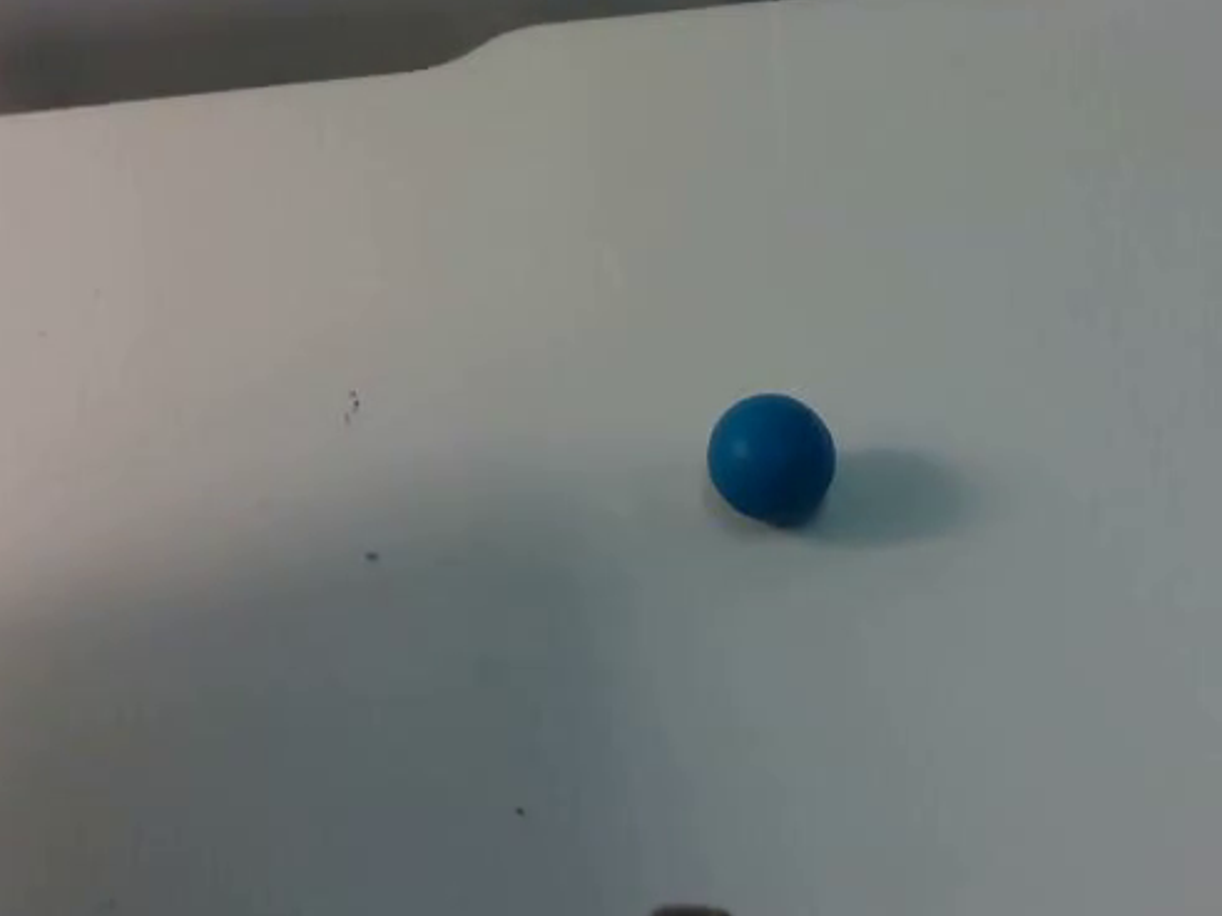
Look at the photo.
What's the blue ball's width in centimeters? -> Roughly 4.4 cm
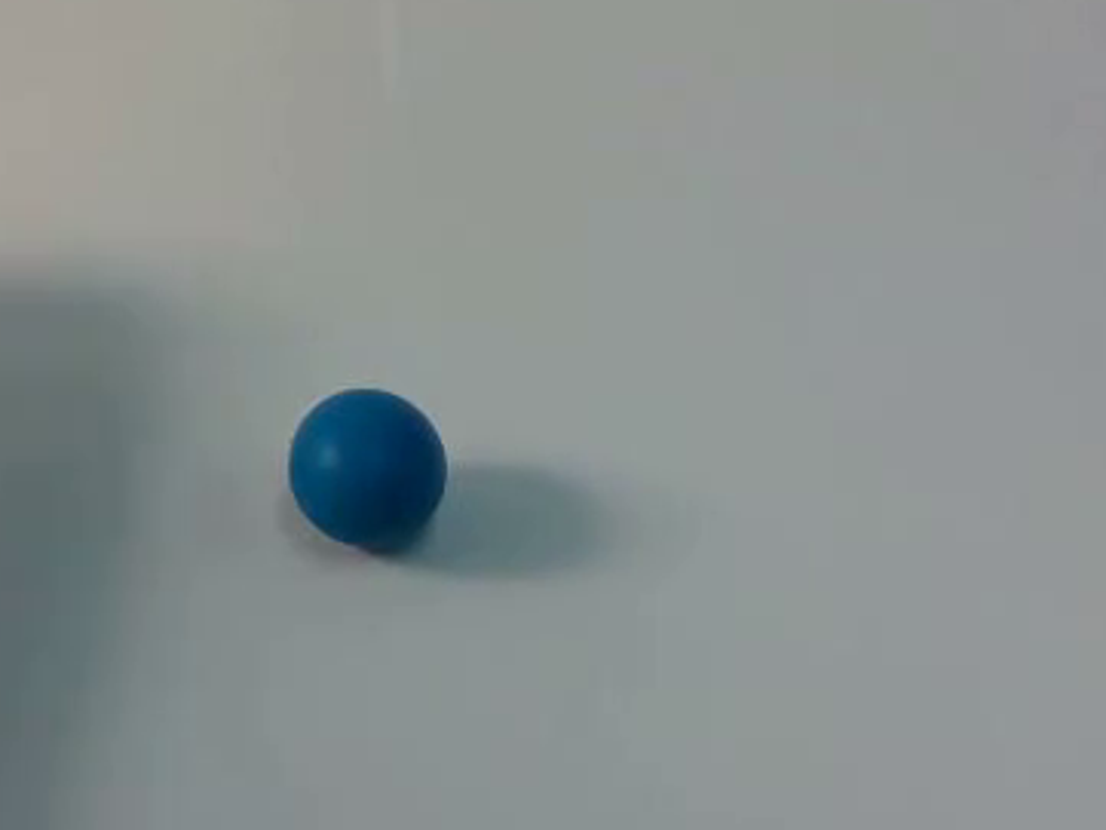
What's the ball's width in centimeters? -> Roughly 4.3 cm
